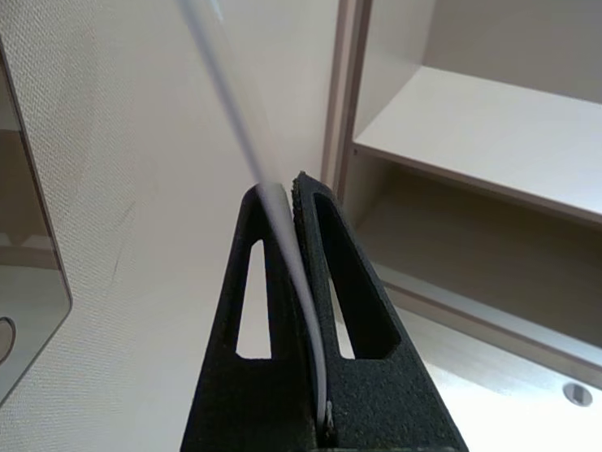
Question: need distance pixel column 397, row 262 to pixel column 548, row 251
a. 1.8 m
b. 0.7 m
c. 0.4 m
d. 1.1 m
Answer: c

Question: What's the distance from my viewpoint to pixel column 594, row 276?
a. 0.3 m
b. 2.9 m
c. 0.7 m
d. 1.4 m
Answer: d

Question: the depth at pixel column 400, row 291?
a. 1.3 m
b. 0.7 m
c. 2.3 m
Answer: a

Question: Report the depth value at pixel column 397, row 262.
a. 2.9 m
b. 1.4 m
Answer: b

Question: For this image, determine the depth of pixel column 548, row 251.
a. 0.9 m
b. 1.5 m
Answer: b

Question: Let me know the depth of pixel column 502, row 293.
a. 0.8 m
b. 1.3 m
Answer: b

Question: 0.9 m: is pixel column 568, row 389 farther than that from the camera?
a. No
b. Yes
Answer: b

